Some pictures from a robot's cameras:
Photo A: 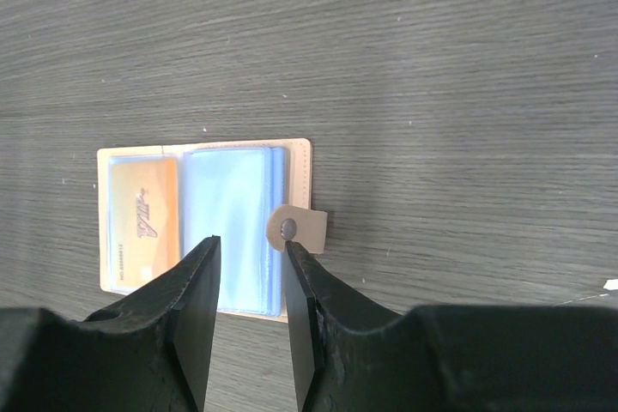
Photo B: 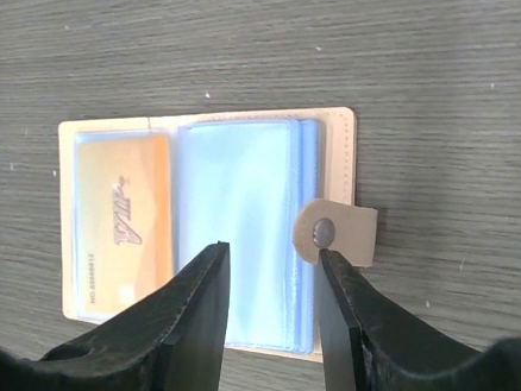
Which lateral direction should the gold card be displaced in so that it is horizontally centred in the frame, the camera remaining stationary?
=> right
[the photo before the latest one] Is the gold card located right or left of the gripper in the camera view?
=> left
